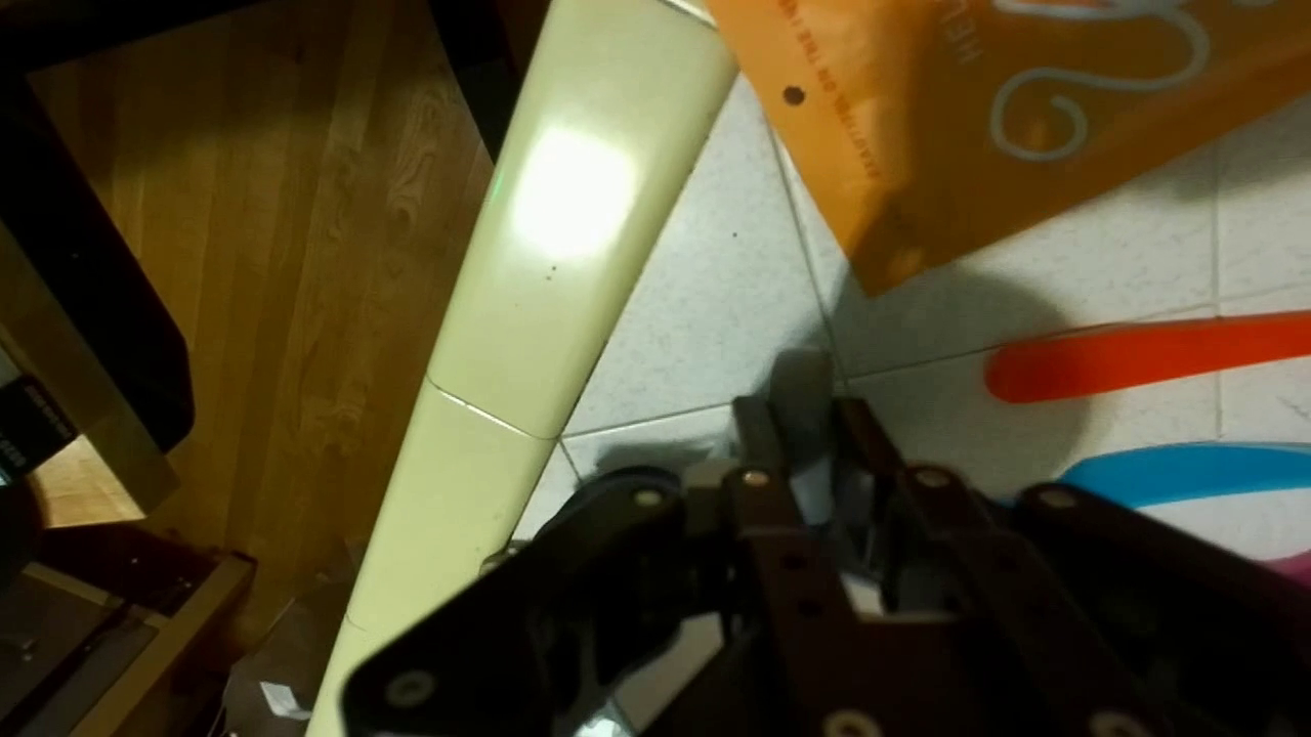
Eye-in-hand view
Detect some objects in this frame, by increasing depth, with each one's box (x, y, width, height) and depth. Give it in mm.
orange packet: [708, 0, 603, 295], 199 mm
red plastic utensil: [985, 310, 326, 93], 230 mm

